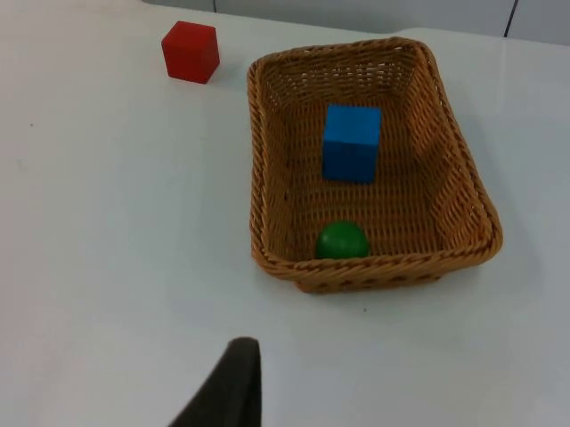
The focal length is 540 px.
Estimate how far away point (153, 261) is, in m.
0.488
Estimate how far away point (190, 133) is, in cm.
59.4
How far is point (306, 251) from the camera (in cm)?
47.5
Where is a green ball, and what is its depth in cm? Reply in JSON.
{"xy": [342, 241], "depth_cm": 43.4}
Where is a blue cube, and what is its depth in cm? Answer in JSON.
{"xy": [351, 143], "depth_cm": 48.5}
